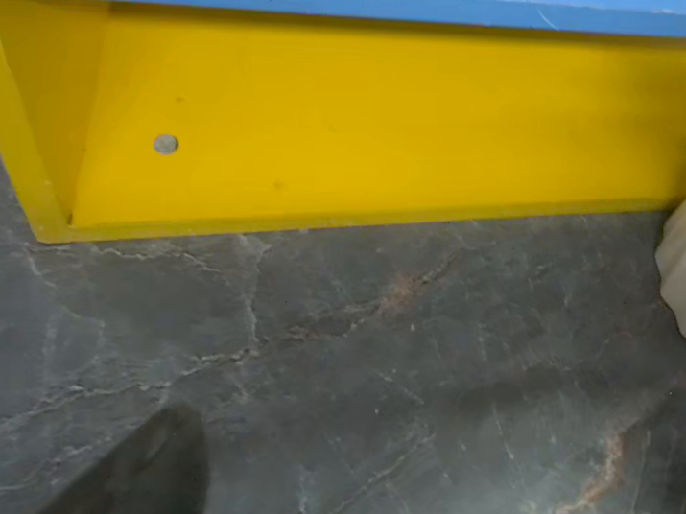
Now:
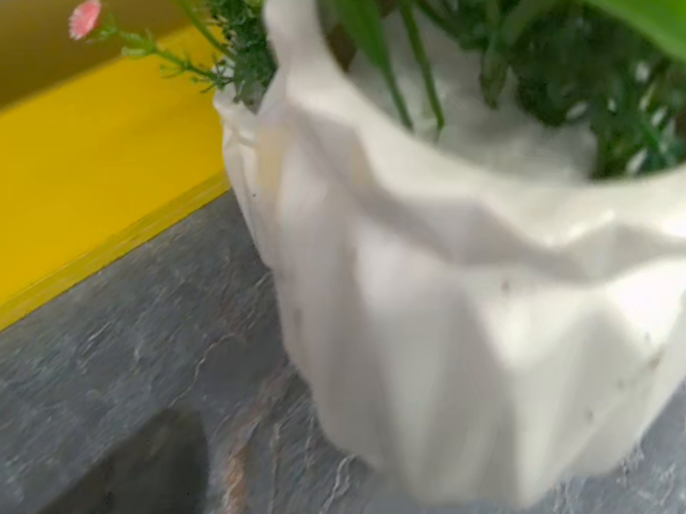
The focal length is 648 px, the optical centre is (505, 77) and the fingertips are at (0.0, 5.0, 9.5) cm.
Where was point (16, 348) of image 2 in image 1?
[493, 240]
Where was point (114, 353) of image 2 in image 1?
[551, 290]
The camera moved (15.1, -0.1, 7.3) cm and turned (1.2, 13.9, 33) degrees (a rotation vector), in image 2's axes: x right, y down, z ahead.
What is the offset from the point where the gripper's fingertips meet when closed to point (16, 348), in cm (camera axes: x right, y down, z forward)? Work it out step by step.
Match in image 1: (493, 240)
Lens distortion: small
With the camera's turn undone = (493, 240) rotated by (-1.2, -13.9, -33) degrees = (439, 281)
Shift in x = 439 - 16 = 423 px
Pixels from centre = 439 - 505 = -66 px
Depth = (focal length * move right - pixels from centre * move ahead) / shift = (648 * 15.1 - (-66) * 7.3) / 423 = (9784.8 - (-481.8)) / 423 = 10266.6 / 423 = 24.3 cm
Right of the camera ≈ -18.4 cm
Down from the camera ≈ 9.5 cm
From the fingertips = (right, down, depth) - fingertips = (-18.4, 9.5, 24.3) - (0.0, 5.0, 9.5) = (-18.4, 4.5, 14.8) cm
Between the fingers? no
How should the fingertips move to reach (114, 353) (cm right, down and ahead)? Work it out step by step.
Match in image 1: (551, 290)
Lens distortion: small
With the camera's turn undone = (551, 290) rotated by (-1.2, -13.9, -33) degrees = (514, 287)
Shift in x = 514 - 114 = 400 px
Pixels from centre = 514 - 505 = 9 px
Depth = (focal length * move right - pixels from centre * move ahead) / shift = (648 * 15.1 - 9 * 7.3) / 400 = (9784.8 - 65.7) / 400 = 9719.1 / 400 = 24.3 cm
Right of the camera ≈ -14.7 cm
Down from the camera ≈ 9.7 cm
From the fingertips = (right, down, depth) - fingertips = (-14.7, 9.7, 24.3) - (0.0, 5.0, 9.5) = (-14.7, 4.7, 14.8) cm
Between the fingers? no
